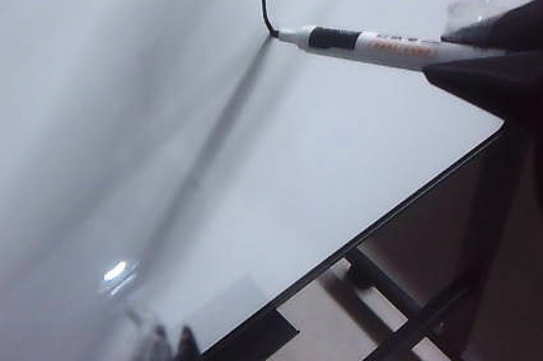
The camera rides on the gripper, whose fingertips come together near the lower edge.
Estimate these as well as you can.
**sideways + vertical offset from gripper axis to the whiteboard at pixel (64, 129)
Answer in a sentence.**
The gripper should go 7.1 centimetres to the left and 6.2 centimetres down.

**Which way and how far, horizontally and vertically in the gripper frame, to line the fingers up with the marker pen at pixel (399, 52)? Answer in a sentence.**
The gripper should go 8.7 centimetres to the right and 2.3 centimetres down.

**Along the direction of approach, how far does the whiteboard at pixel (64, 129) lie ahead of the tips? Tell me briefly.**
17.9 centimetres along the approach axis.

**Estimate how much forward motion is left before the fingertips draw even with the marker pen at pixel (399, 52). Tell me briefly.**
Approx. 18.3 centimetres.

